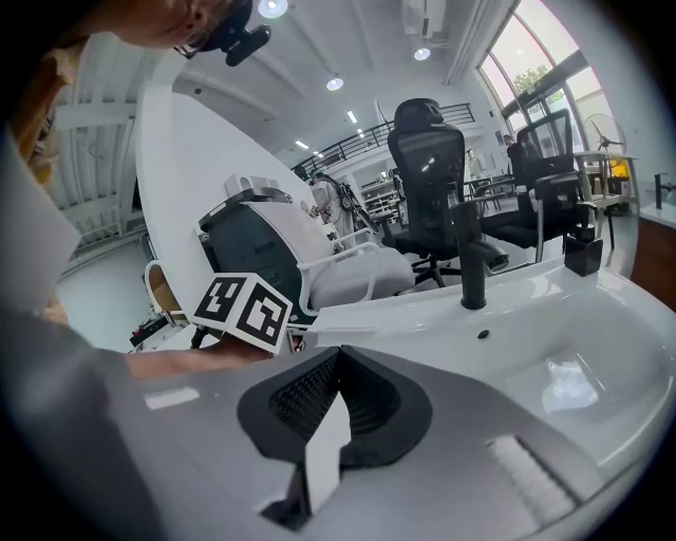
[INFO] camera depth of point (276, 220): 58.2 cm
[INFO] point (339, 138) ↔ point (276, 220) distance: 582.5 cm
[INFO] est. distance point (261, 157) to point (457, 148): 337.5 cm
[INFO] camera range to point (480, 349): 16.8 cm
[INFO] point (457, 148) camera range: 58.3 cm
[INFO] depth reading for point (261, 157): 261.7 cm
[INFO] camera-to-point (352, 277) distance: 63.6 cm
